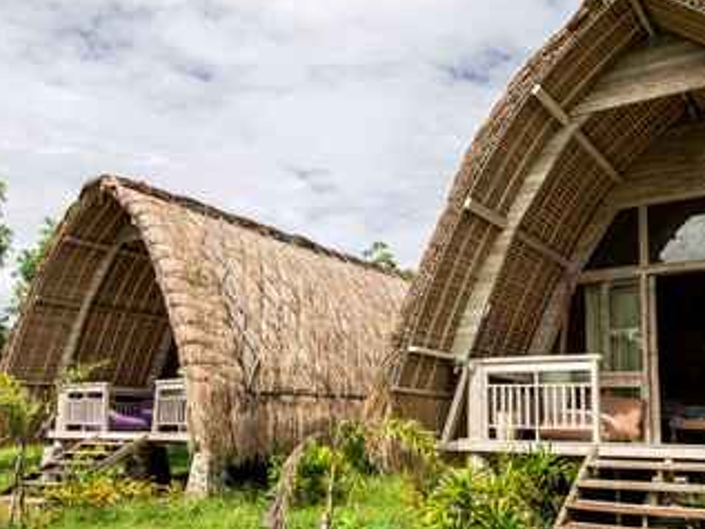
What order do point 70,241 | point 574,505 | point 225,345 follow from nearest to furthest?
1. point 574,505
2. point 225,345
3. point 70,241

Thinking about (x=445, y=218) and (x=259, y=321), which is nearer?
(x=445, y=218)

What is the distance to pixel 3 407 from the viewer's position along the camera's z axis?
9245 millimetres

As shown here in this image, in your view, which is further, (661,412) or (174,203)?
(174,203)

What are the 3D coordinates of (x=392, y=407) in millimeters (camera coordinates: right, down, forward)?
(446, 1529, 7441)

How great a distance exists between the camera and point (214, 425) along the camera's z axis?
9841 millimetres

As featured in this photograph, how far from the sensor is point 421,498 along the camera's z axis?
7.04m

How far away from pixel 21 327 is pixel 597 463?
10.7 meters

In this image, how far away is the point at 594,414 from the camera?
6766 mm

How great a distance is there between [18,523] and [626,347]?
7.83m

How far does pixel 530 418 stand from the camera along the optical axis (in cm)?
757

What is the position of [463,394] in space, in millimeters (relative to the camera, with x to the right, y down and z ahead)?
(1345, 1558, 8286)

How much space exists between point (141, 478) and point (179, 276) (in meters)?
4.06

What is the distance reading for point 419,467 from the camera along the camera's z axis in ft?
23.9

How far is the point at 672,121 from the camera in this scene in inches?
341

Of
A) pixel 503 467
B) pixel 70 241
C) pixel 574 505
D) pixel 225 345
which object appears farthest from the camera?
pixel 70 241

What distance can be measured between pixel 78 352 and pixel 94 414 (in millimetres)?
2120

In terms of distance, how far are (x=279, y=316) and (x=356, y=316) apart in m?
2.40

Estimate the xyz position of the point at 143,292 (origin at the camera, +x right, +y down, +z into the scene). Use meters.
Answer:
(-4.12, 0.60, 14.87)

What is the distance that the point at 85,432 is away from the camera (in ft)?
40.7

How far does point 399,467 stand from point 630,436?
2595mm

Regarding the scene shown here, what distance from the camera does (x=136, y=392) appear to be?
44.8 ft

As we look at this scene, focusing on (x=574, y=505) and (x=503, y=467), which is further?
(x=503, y=467)
